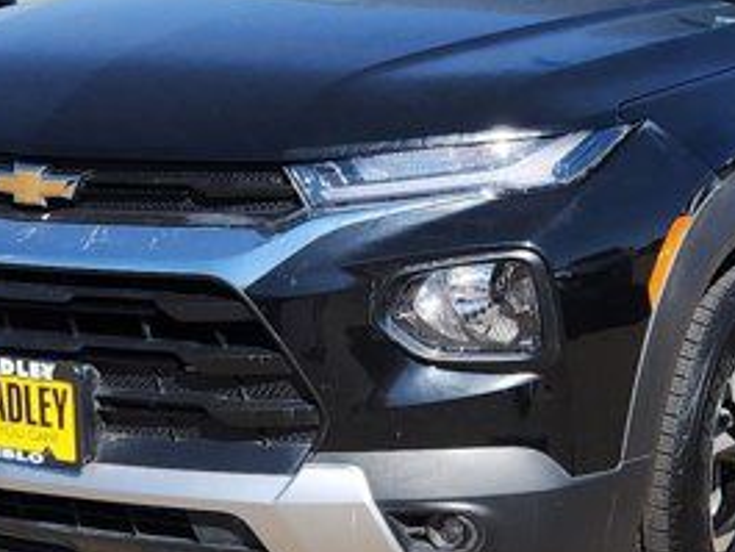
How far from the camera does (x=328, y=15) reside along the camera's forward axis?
433cm

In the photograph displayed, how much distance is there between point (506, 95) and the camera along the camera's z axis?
3.71 meters

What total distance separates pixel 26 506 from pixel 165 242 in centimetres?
56

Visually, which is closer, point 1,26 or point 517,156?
point 517,156

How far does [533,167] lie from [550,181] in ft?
0.12

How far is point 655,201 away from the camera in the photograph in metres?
3.71

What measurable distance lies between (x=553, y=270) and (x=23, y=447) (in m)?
0.94

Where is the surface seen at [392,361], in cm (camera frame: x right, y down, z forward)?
(4, 14, 356)

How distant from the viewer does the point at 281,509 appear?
357cm

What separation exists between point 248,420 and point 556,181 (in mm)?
628

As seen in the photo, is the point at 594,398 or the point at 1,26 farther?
the point at 1,26

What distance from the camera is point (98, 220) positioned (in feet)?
12.2

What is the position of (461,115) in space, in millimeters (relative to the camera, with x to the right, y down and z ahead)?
(155, -264, 3667)

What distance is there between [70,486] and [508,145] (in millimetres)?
908

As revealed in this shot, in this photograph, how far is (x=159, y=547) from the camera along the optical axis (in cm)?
372

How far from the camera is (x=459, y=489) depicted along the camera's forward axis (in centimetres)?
358

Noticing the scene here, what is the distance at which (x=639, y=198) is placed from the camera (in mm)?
3691

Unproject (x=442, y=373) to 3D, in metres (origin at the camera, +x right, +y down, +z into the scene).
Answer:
(0.12, 0.15, 3.57)

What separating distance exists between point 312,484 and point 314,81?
71 cm

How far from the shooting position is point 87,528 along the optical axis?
3784 millimetres

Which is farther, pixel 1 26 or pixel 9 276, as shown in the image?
pixel 1 26
